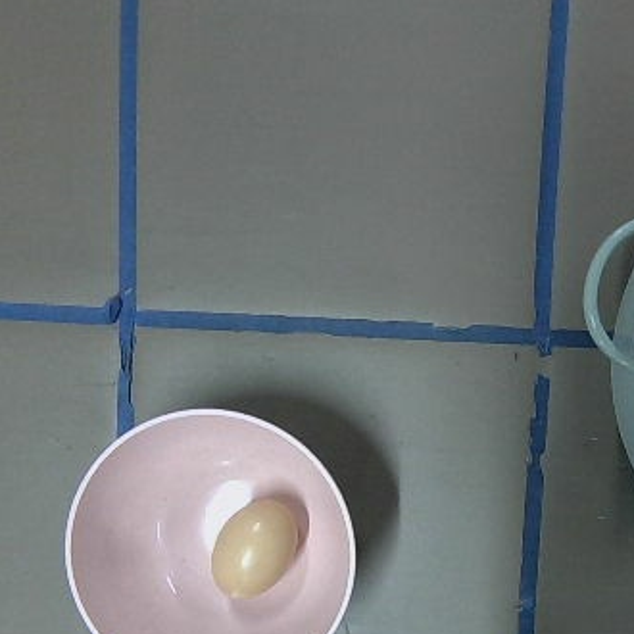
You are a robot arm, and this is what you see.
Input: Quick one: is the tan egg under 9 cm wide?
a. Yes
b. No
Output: a. Yes
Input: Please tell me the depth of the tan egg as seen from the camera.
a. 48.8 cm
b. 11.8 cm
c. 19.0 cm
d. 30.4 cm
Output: a. 48.8 cm
